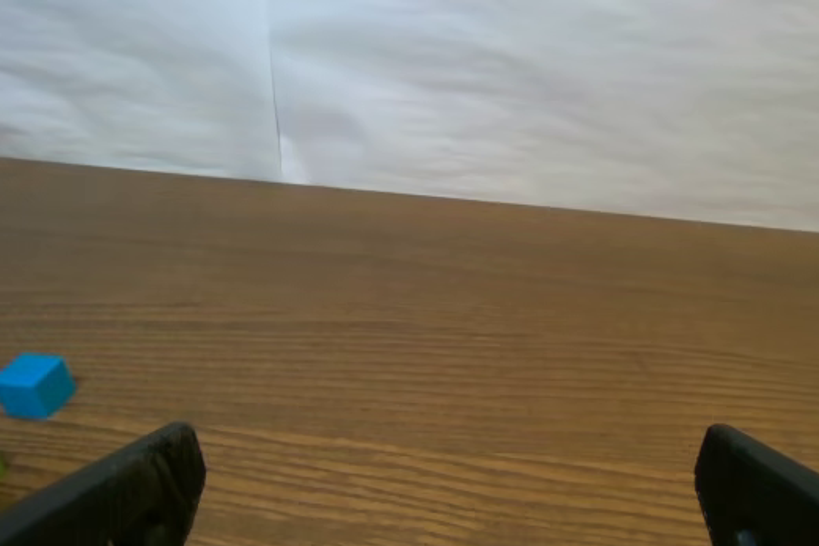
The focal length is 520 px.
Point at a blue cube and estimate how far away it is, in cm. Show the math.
Pixel: (32, 384)
Edge pixels: (12, 360), (54, 409)
Apparent size = √((54 − 12)² + (409 − 360)²) = 65 px
True size ≈ 3.9 cm
Depth = focal length × true size / apparent size = 520 × 3.9 / 65 = 31.2 cm
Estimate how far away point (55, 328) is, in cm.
37.9
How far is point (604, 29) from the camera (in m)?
0.515
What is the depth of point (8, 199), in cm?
54.4
